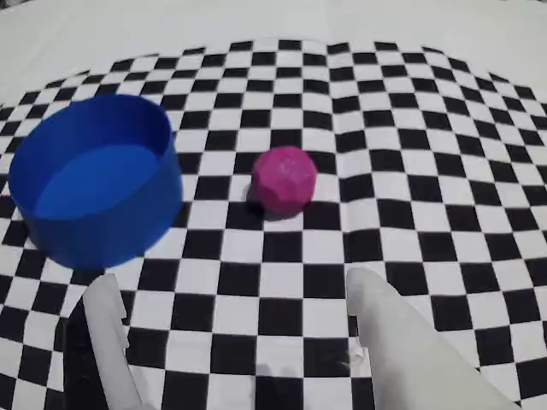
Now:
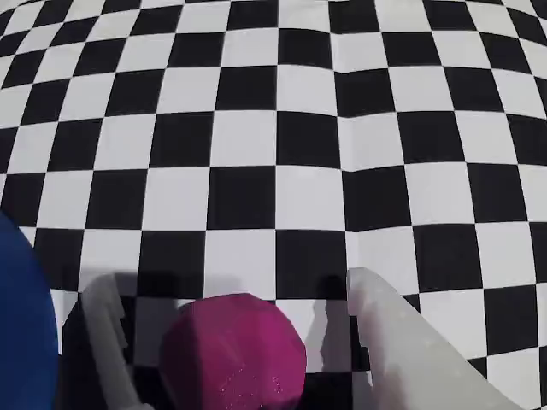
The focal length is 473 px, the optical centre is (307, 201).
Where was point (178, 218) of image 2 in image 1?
[255, 148]
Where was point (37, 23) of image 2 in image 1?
[155, 68]
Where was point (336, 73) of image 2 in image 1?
[332, 99]
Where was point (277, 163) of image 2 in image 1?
[303, 129]
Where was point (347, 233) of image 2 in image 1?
[337, 156]
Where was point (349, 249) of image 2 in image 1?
[338, 161]
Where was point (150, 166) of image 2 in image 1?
[240, 130]
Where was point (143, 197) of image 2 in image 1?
[236, 141]
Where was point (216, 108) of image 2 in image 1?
[273, 109]
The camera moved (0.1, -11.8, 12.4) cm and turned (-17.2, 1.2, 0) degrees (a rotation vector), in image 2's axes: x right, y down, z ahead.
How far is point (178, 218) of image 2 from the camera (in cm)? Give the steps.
Match in image 1: (255, 148)
Lens distortion: small
Without the rotation = (255, 148) rotated by (17.2, -1.2, 0) degrees = (240, -6)
Parallax in y = -6 − 218 = -224 px
Pixels from centre = -6 − 201 = -207 px
Depth = (focal length × move down − pixels from centre × move ahead) / parallax = (473 × (-11.8) − (-207) × 12.4) / (-224) = (-5581.4 − (-2566.8)) / (-224) = -3014.6 / (-224) = 13.5 cm
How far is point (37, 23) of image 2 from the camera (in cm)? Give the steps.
Match in image 1: (155, 68)
Lens distortion: too large to triangulate
Depth by eye ≈ 17.0 cm
